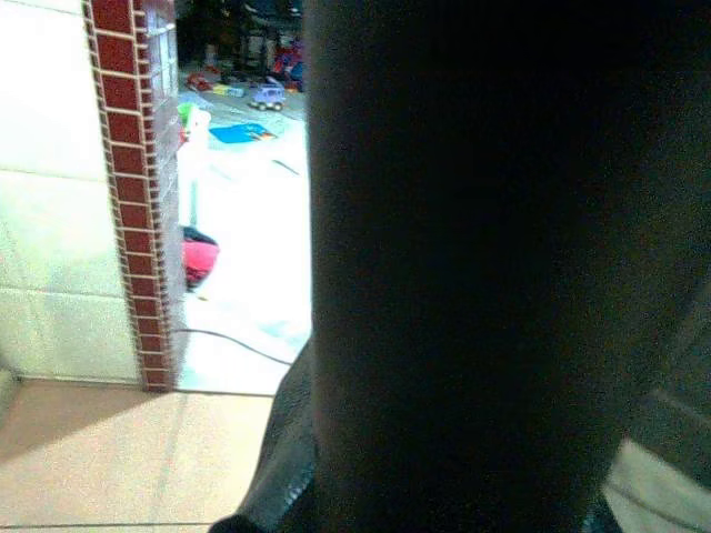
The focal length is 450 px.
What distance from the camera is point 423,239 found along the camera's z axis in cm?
6.1

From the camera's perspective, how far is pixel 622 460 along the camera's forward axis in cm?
103.8

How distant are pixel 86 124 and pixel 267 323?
0.677 meters

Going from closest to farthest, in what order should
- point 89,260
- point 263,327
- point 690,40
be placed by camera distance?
point 690,40
point 89,260
point 263,327

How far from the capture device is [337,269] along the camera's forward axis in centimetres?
6.7

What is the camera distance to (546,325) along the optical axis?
0.061m

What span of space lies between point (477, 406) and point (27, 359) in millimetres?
1131

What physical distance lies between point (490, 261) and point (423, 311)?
1.1 centimetres

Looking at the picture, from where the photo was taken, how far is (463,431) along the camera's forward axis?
68mm

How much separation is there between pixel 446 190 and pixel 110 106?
2.359 feet

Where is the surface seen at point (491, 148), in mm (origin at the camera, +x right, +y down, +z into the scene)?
(17, -14, 56)

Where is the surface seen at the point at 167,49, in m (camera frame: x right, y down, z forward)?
(-0.294, -0.325, 0.704)

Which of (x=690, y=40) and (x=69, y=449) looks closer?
(x=690, y=40)

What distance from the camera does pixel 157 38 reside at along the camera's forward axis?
646mm

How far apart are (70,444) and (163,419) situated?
6.57 inches

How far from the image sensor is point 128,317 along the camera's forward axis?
868 millimetres

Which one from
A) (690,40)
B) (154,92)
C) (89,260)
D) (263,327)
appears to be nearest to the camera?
(690,40)

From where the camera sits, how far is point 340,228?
0.212ft

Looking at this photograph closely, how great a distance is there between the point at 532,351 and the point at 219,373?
1.074 meters

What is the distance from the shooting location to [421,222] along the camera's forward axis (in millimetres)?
60

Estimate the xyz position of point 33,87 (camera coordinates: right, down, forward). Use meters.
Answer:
(-0.451, -0.238, 0.633)

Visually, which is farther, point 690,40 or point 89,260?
point 89,260

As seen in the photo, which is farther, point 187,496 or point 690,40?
point 187,496
